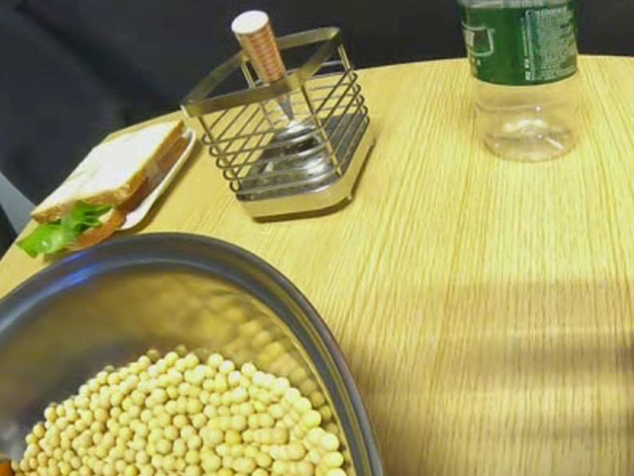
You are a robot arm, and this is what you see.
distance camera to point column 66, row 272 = 21.6 centimeters
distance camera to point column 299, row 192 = 33.0 centimeters
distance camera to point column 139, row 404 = 22.0 centimeters
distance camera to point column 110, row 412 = 22.5 centimeters
